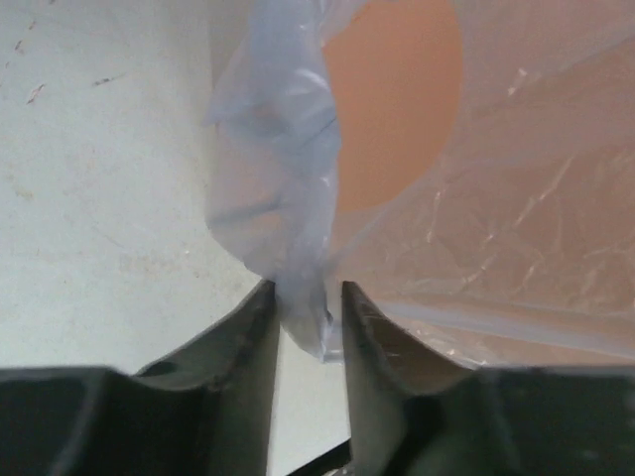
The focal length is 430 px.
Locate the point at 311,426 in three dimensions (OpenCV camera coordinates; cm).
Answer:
(-0.5, 14.6, 32.8)

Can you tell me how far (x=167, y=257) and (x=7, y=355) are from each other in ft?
0.277

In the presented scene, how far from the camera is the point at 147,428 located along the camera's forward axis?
4.1 centimetres

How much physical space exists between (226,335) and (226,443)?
3.5cm

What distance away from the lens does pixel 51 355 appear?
0.646 feet

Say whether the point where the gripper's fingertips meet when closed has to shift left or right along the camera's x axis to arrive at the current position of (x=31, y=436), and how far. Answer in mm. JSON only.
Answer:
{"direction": "left", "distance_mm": 18}

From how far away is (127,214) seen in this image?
0.219 m

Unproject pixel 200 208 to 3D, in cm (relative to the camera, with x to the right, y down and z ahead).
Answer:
(-6.8, -1.7, 24.9)

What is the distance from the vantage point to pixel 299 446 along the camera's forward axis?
320 millimetres

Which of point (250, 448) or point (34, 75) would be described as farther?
point (34, 75)

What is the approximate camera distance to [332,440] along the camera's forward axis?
34.8 centimetres

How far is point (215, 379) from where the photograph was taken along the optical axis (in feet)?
0.217

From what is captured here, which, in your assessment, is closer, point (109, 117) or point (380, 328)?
point (380, 328)

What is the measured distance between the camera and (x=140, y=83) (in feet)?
0.718

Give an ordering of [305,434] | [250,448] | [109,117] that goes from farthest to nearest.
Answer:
[305,434]
[109,117]
[250,448]

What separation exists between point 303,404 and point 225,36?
259 mm

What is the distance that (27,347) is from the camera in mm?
190

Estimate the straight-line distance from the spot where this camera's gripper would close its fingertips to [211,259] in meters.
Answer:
0.123

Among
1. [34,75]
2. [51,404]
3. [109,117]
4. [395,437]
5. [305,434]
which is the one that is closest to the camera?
[51,404]

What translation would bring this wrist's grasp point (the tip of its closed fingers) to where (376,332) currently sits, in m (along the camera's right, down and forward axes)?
(0.016, 0.003, -0.054)

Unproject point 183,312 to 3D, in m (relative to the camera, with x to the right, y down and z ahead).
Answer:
(-0.078, 0.043, 0.245)

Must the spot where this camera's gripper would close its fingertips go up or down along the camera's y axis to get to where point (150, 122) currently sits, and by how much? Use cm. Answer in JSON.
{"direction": "up", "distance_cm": 8.0}

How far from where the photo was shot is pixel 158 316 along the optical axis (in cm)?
23.4

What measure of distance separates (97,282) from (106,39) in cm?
11.9

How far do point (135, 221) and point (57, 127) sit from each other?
5.6cm

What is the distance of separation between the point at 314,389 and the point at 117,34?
0.875 ft

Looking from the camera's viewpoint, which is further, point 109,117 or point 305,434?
point 305,434
